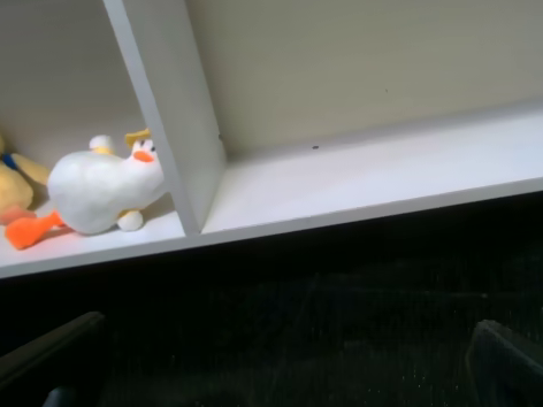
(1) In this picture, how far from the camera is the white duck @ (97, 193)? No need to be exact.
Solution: The depth of the white duck @ (97, 193) is 327 mm.
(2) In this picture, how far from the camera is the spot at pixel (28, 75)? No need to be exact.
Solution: The depth of the spot at pixel (28, 75) is 418 mm.
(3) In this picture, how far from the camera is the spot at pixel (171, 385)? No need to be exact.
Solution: The depth of the spot at pixel (171, 385) is 301 mm.
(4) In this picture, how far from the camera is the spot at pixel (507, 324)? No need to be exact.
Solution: The depth of the spot at pixel (507, 324) is 273 mm.
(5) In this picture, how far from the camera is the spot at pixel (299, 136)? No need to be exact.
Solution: The depth of the spot at pixel (299, 136) is 470 mm.
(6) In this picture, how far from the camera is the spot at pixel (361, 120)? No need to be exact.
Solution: The depth of the spot at pixel (361, 120) is 456 mm.
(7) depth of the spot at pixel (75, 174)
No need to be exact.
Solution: The spot at pixel (75, 174) is at a depth of 331 mm.
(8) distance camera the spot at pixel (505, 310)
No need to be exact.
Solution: Relative to the camera, the spot at pixel (505, 310) sits at a depth of 284 mm.
